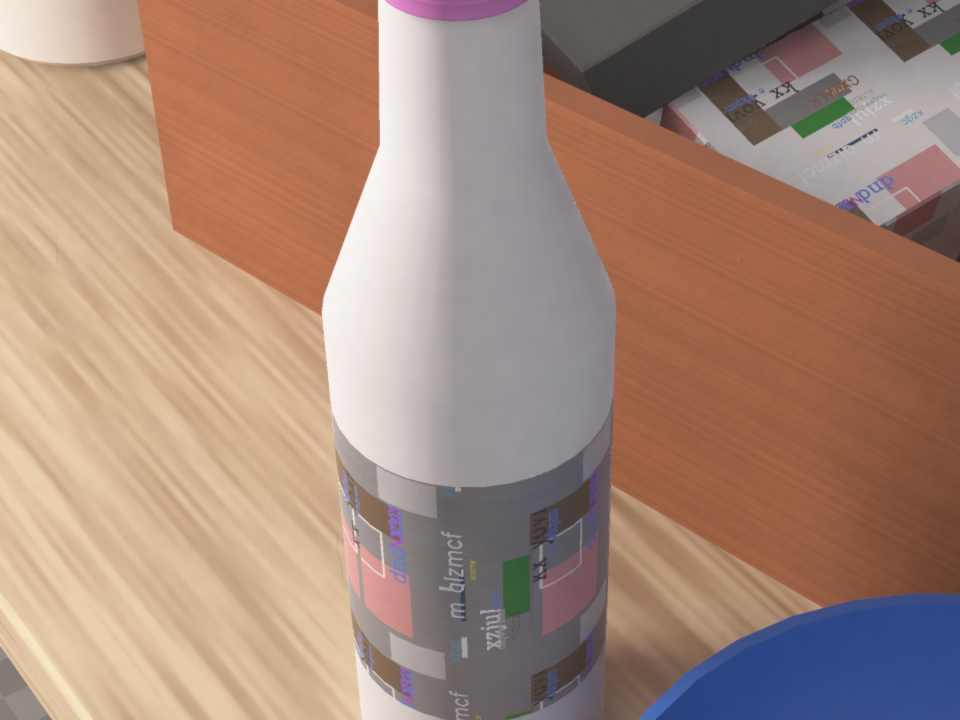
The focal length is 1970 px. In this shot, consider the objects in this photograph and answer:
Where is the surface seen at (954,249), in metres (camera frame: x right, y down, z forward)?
(0.135, -0.032, 0.561)

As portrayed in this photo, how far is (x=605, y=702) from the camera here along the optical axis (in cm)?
49.8

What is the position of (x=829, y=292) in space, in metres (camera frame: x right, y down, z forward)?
(0.081, -0.016, 0.457)

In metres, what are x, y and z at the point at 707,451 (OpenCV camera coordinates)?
(0.060, 0.024, 0.519)

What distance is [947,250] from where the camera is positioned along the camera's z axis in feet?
1.831

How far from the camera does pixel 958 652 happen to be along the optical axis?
1.468 ft

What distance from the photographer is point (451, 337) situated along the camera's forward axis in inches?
14.75

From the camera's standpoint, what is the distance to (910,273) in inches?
17.20

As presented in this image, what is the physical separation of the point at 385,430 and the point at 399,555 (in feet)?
0.117

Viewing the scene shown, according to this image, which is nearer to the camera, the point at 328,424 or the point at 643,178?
the point at 643,178

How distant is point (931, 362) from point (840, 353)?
0.025 meters

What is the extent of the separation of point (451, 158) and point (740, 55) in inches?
7.65

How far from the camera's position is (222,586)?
0.531 metres

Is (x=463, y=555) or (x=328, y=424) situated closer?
(x=463, y=555)

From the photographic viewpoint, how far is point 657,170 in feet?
1.559

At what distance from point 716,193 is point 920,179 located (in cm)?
8.5

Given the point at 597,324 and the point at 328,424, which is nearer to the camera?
the point at 597,324

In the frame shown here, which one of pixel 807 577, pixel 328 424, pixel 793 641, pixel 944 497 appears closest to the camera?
pixel 793 641

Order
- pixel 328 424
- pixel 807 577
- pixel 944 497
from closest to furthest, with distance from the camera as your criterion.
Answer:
pixel 944 497, pixel 807 577, pixel 328 424

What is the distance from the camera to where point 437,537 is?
1.330 feet

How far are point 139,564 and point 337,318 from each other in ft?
0.566

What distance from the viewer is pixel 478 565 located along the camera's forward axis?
1.345 ft

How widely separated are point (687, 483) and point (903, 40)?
13.9cm
